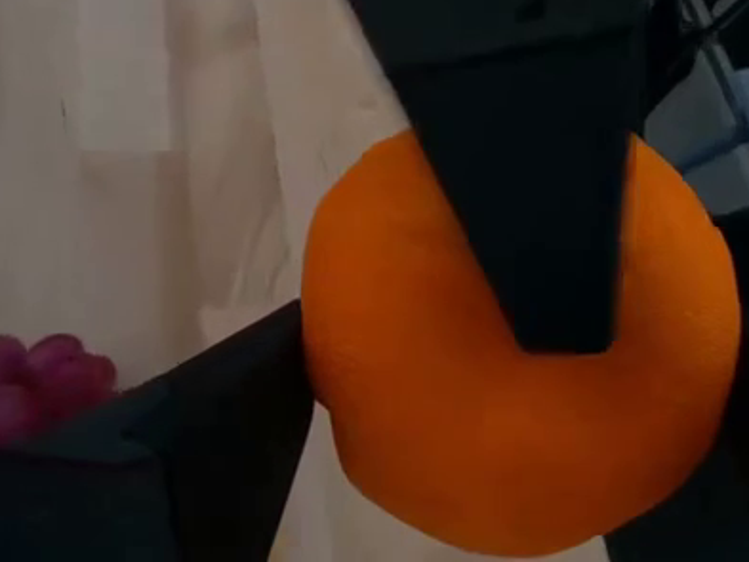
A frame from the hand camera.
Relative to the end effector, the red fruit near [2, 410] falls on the left.
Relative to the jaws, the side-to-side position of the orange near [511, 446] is 0.3 cm left.
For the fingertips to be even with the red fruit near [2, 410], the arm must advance 6.6 cm.
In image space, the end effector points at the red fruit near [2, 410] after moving down.
